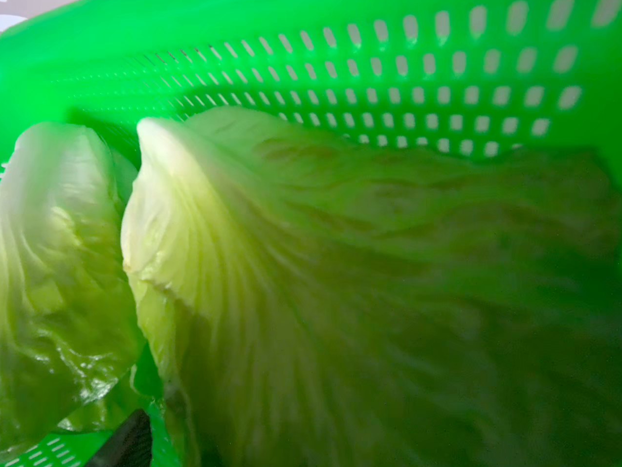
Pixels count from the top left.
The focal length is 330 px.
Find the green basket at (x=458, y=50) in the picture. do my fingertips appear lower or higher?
lower
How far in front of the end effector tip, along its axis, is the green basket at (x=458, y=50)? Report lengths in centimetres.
2.8 cm
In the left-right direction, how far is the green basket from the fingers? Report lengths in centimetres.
4.7 cm right
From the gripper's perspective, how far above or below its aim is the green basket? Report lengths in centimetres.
9.0 cm up
